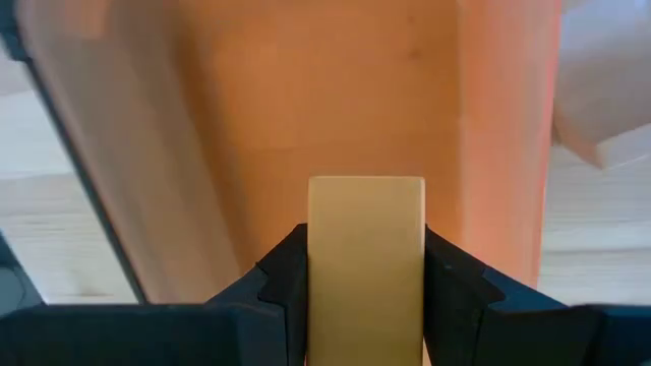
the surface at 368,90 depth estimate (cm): 14.2
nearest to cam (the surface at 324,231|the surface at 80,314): surface at 80,314
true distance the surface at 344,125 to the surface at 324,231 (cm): 7.8
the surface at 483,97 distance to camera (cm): 13.4
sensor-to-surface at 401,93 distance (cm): 14.0
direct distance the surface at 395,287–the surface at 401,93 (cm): 8.8
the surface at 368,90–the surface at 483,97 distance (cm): 4.7
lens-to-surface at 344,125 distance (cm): 15.0
